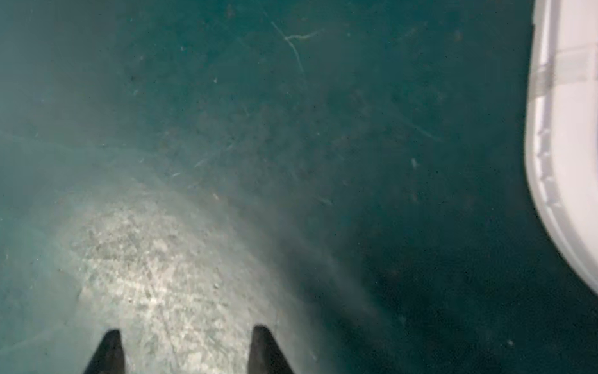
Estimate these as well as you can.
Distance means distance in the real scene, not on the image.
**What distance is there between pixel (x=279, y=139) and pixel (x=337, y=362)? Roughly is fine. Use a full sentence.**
Taking depth into account, pixel (x=279, y=139) and pixel (x=337, y=362) are 7 centimeters apart.

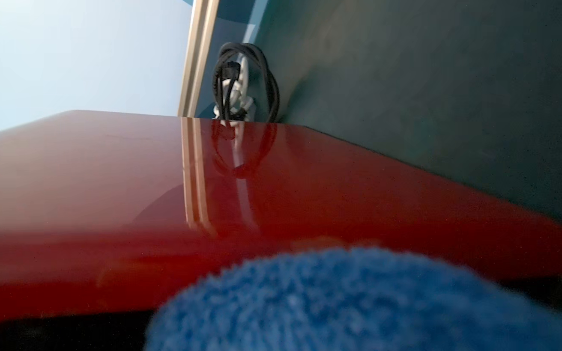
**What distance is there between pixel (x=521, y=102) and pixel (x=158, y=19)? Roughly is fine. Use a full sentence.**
Taking depth into account, pixel (x=521, y=102) and pixel (x=158, y=19) are 45 centimeters apart.

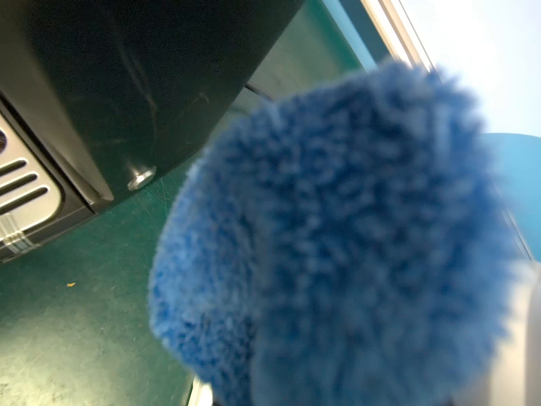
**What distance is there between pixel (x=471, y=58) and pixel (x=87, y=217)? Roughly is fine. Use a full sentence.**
Taking depth into account, pixel (x=471, y=58) and pixel (x=87, y=217) are 47 centimeters apart.

